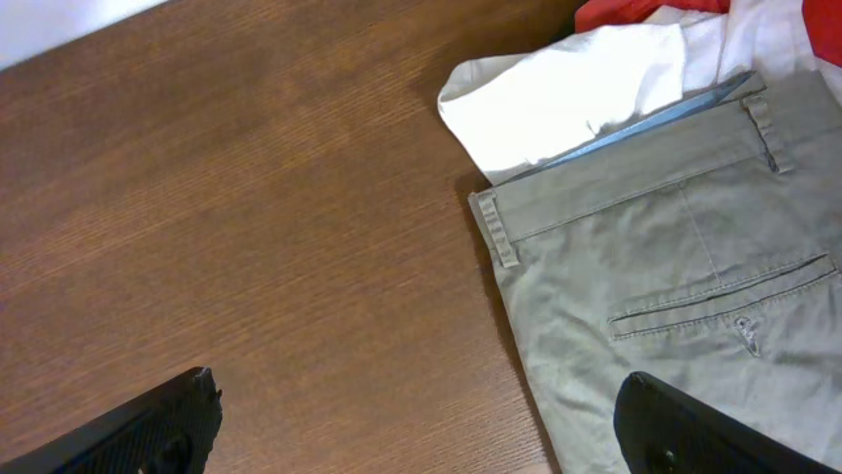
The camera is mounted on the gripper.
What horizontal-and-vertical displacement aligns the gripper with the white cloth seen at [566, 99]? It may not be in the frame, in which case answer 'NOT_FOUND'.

Right by 0.092 metres, up by 0.038 metres

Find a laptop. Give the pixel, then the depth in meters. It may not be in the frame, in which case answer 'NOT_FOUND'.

NOT_FOUND

